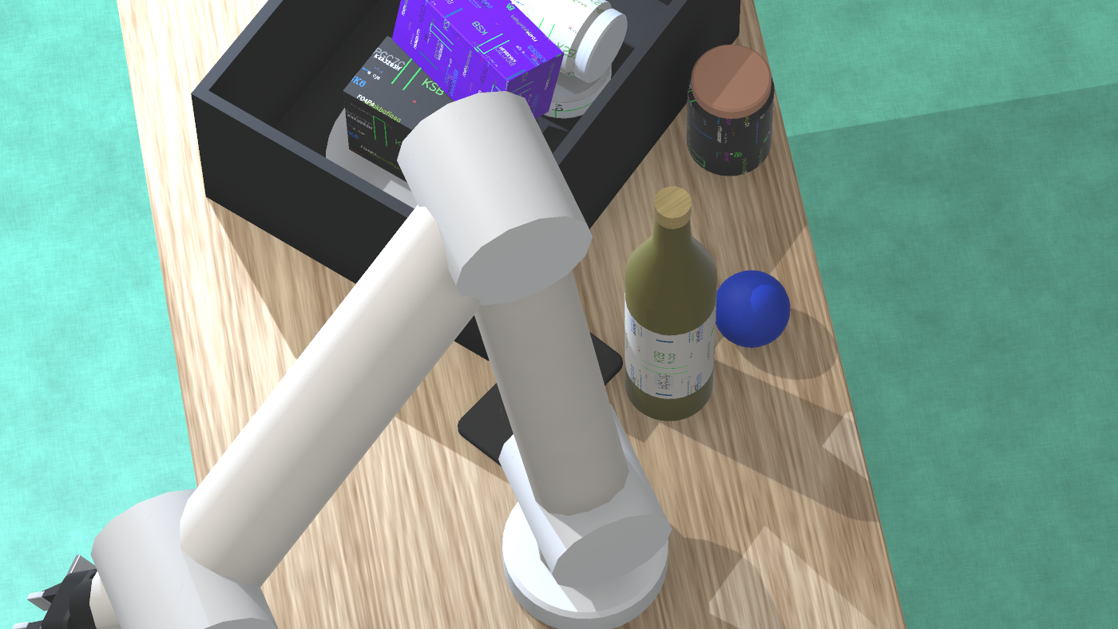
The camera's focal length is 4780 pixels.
How much distance separates the camera from the ball seen at [751, 309] in centimetres?
Answer:
407 centimeters
For this image, determine the depth of the point at [820, 552]. In centimetres, please.
Answer:
402 centimeters
Determine whether the box seen at [480, 49] is positioned at a distance of less than 300 centimeters from the camera.
Answer:
no
